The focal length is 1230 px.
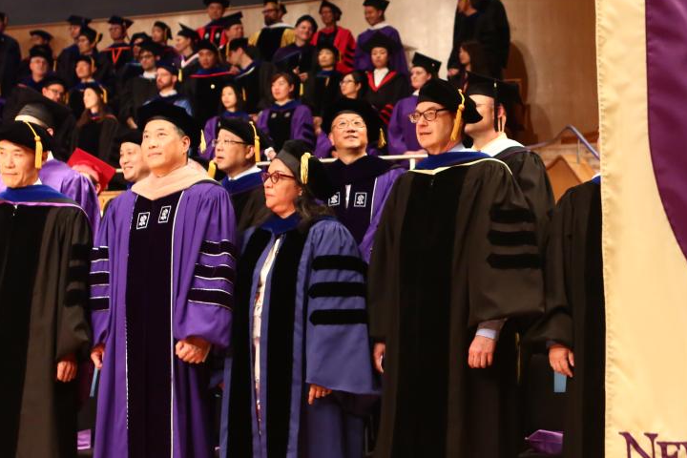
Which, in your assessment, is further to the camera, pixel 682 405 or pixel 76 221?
pixel 76 221

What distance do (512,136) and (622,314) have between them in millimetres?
6950

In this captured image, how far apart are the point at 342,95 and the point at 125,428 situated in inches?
236

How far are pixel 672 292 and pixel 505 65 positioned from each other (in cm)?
895

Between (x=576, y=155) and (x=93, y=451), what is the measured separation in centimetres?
512

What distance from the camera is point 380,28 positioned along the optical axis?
1163 centimetres

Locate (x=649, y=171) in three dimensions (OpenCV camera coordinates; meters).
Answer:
(0.59, -0.11, 2.35)

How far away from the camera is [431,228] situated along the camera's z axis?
14.8 feet

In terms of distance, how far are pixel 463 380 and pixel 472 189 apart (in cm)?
69

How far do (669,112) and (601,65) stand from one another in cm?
16

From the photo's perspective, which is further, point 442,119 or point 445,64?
point 445,64

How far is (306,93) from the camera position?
10.8 meters

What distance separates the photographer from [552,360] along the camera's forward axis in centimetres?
416

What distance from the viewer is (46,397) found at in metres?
5.00

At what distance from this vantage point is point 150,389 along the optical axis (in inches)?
189

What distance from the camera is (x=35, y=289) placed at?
5.18 m

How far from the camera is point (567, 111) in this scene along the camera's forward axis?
36.7 feet

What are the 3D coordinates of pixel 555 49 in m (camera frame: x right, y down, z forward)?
(1.98, -1.67, 11.32)

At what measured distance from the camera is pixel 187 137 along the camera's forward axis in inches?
202

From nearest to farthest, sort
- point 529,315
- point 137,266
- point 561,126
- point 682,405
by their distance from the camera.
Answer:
point 682,405, point 529,315, point 137,266, point 561,126

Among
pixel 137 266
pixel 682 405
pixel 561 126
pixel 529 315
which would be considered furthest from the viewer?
pixel 561 126

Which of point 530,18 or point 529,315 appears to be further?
point 530,18

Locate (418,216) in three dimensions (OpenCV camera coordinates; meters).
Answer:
(0.28, -0.05, 4.57)
